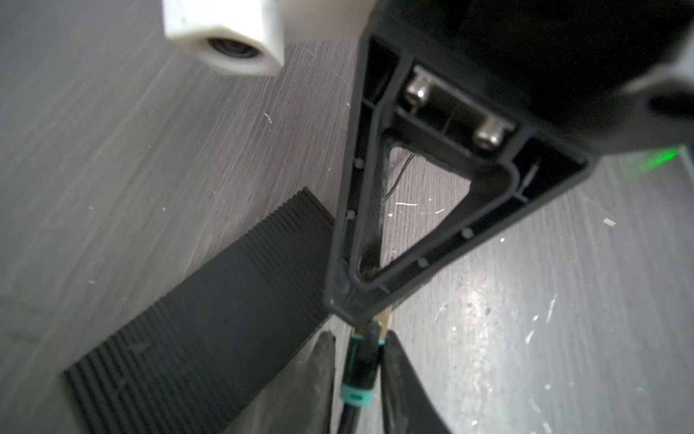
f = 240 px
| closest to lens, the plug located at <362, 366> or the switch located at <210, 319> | plug |
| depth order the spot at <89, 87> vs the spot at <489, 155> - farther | spot at <89, 87> |
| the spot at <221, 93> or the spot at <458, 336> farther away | spot at <221, 93> |
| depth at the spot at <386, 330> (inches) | 3.3 |
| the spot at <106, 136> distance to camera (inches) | 7.5 |
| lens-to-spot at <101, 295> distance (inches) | 5.7 |
